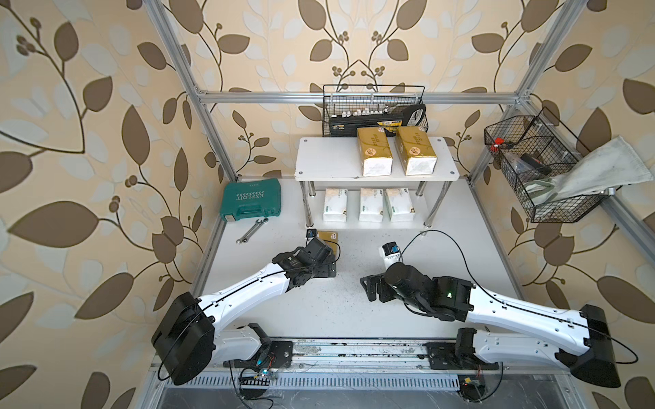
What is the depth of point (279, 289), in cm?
55.1
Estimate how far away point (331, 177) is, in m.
0.76
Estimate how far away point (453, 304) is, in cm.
49.7
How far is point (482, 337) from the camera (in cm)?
62.9
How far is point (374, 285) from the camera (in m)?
0.66
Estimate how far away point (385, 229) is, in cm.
97.9
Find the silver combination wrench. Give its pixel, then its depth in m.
(244, 239), 1.012 m
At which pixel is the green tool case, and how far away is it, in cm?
(260, 198), 108.8 cm
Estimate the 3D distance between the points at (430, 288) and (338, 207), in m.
0.50
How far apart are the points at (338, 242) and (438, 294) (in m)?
0.53
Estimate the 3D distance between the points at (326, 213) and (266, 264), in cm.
41.5
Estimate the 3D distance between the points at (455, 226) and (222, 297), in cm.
91.9
